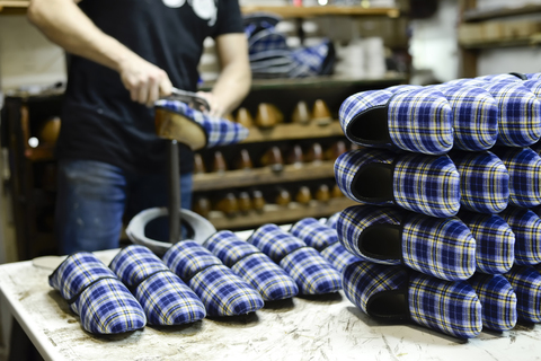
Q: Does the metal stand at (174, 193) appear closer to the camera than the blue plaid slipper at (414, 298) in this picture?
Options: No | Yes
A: No
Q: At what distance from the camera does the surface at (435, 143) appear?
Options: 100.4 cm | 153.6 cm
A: 153.6 cm
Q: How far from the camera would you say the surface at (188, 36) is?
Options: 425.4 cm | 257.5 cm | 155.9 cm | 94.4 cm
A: 257.5 cm
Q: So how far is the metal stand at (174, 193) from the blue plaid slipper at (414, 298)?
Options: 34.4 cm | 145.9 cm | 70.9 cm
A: 70.9 cm
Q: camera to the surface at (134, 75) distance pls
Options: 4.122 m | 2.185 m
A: 2.185 m
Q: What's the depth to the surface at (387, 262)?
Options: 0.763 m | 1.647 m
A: 1.647 m
